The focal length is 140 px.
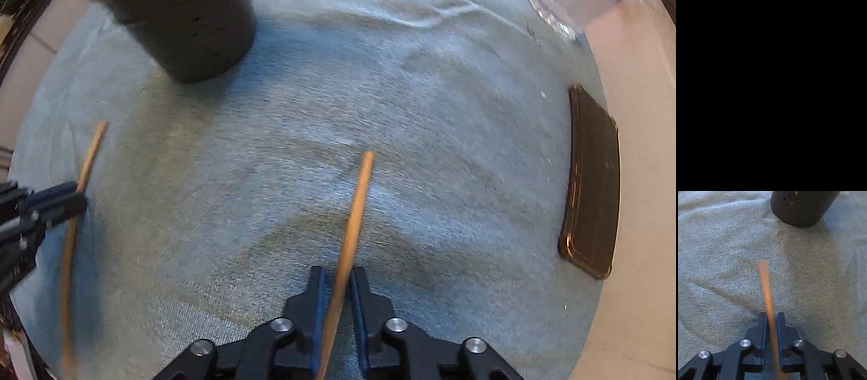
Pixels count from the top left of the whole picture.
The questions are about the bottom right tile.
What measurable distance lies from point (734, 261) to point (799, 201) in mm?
94

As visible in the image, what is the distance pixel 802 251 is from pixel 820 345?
107 mm

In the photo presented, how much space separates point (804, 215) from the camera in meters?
0.136

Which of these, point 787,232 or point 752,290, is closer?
point 752,290

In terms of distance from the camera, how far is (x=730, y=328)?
12.2 centimetres

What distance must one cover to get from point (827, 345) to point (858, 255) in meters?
0.131

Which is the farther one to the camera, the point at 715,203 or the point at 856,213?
the point at 856,213

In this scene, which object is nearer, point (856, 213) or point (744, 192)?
point (744, 192)

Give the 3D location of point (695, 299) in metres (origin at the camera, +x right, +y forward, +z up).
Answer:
(-0.079, 0.123, -0.015)

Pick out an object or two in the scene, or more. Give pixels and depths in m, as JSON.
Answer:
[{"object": "wooden stick", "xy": [766, 286], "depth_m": 0.136}, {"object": "grey-blue towel", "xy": [707, 245], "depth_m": 0.137}, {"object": "dark grey holder", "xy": [806, 192], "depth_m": 0.104}]

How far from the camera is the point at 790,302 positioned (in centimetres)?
13.5

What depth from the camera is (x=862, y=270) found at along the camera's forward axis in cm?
15.8

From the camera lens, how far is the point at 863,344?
0.134m

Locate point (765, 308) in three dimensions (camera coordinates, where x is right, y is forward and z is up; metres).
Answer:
(-0.006, 0.131, -0.023)

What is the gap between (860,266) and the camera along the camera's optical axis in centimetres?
16.0

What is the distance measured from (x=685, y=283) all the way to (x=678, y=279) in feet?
0.038

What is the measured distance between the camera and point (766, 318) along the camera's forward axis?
4.67 inches

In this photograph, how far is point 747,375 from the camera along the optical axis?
0.368 feet
